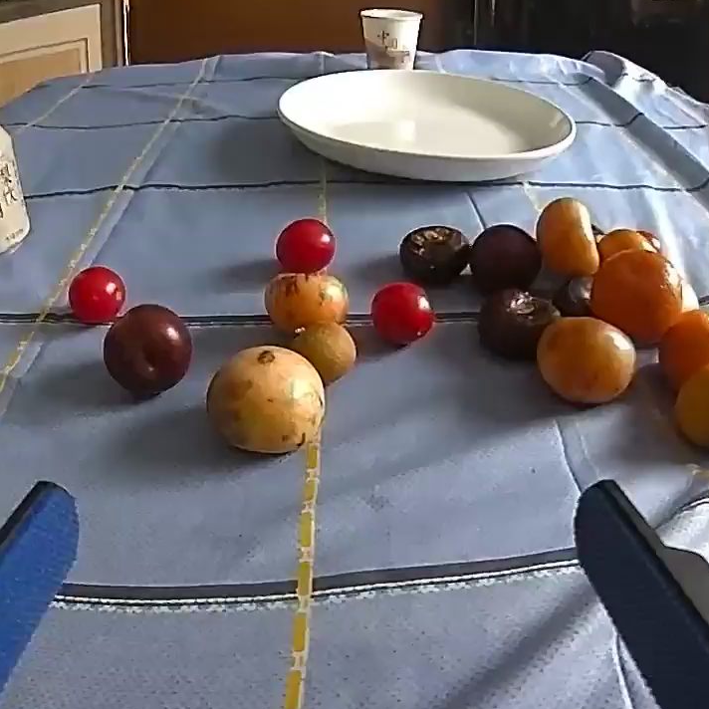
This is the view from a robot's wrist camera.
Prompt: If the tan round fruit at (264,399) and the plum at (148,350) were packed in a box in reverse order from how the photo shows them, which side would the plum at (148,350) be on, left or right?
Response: Right

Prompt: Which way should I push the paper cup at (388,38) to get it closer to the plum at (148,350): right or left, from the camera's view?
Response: Left

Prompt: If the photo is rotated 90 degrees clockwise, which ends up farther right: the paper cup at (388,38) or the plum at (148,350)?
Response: The paper cup

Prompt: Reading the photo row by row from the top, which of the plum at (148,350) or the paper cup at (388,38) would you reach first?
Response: The paper cup

